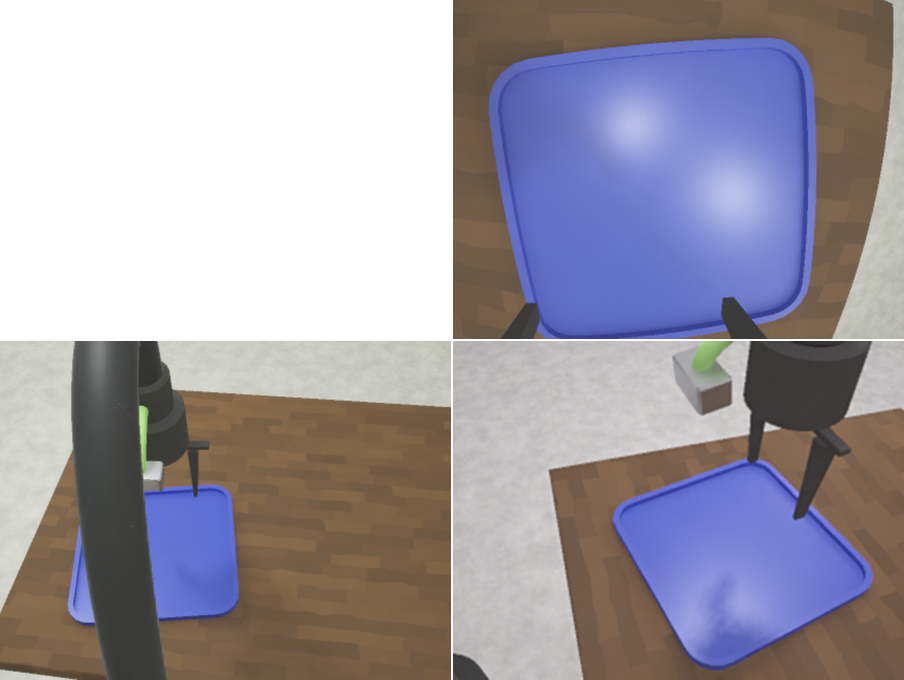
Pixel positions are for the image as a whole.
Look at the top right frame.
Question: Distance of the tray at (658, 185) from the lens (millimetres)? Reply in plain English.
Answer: The tray at (658, 185) has a depth from the camera of 261 mm.

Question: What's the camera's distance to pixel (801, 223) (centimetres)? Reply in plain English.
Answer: From where the picture was taken, pixel (801, 223) is about 28.8 cm away.

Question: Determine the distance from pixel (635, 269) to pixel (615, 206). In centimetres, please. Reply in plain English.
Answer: The real-world distance between pixel (635, 269) and pixel (615, 206) is approximately 5.6 cm.

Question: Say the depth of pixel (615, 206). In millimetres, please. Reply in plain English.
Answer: Looking through the camera, pixel (615, 206) is about 259 mm away.

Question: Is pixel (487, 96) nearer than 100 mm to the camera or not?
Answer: no

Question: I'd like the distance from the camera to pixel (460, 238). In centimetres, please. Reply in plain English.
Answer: Seen from the camera, pixel (460, 238) lies at a depth of 24.7 cm.

